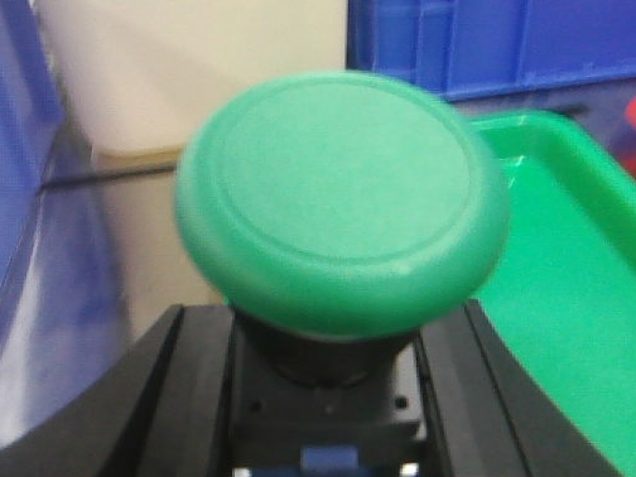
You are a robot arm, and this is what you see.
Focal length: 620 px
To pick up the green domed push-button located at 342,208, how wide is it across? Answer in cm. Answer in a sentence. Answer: The estimated width of the green domed push-button located at 342,208 is 4.0 centimetres.
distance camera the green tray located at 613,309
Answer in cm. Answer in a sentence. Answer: The z-distance from the camera to the green tray located at 613,309 is 34.7 centimetres.
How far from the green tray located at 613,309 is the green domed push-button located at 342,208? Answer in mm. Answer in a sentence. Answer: The estimated distance from the green tray located at 613,309 to the green domed push-button located at 342,208 is 325 millimetres.
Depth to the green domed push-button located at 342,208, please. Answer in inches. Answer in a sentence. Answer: The camera is separated from the green domed push-button located at 342,208 by 2.8 inches.
